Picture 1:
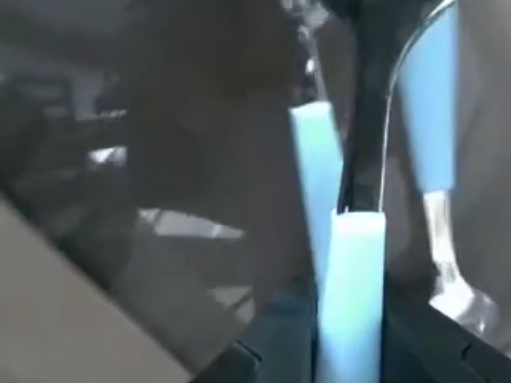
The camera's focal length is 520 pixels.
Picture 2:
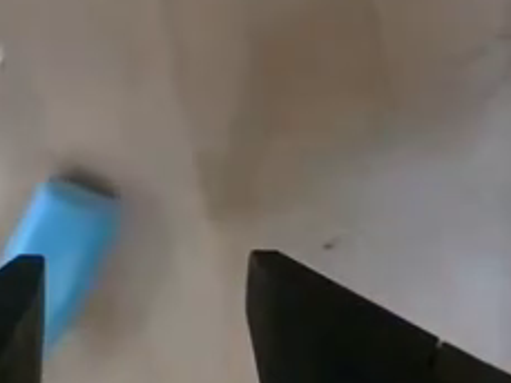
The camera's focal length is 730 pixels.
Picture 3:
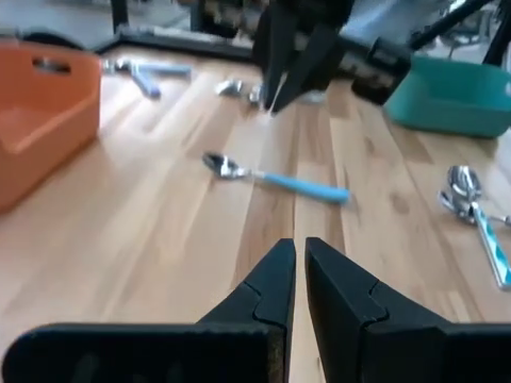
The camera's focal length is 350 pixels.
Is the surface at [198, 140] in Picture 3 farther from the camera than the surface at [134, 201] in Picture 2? Yep.
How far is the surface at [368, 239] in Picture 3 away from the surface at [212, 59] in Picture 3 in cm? 53.0
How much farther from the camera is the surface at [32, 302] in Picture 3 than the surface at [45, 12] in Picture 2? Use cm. 12.6
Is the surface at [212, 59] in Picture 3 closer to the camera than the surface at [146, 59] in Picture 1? Nope.
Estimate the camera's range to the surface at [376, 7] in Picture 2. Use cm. 9.6
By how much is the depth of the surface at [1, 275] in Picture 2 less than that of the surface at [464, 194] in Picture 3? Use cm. 27.5
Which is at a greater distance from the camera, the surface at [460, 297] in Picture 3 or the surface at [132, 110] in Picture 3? surface at [132, 110] in Picture 3
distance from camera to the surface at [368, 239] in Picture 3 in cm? 30.2
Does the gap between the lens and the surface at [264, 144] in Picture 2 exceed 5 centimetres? Yep.
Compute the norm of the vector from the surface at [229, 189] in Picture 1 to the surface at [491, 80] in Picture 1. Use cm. 7.1
